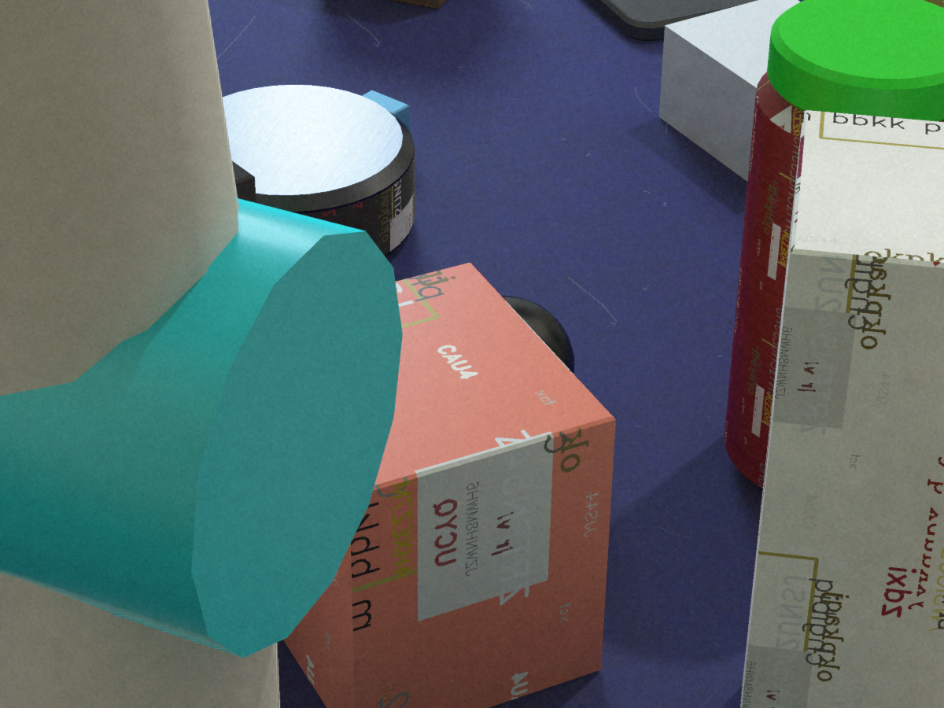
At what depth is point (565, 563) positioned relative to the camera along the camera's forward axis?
58.8 centimetres

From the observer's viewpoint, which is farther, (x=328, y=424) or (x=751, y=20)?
(x=751, y=20)

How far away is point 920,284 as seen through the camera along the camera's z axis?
46.4 cm

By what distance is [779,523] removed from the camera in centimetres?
50.4

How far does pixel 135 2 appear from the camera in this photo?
1.152ft

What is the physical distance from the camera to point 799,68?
1.973 ft

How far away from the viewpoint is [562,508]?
577 mm

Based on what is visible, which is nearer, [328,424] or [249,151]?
[328,424]

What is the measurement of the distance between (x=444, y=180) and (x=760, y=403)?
209mm

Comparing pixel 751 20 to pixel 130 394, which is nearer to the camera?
pixel 130 394

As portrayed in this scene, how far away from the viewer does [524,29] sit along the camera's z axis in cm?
93.2

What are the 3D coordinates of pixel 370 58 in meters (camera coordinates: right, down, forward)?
(-0.040, -0.117, 0.909)

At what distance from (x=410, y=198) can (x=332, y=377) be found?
0.37m

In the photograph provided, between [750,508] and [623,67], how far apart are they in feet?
0.92

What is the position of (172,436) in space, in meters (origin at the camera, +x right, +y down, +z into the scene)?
(-0.050, 0.014, 0.382)

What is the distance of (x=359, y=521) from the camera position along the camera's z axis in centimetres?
45.1

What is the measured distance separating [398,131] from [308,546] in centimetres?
37.6
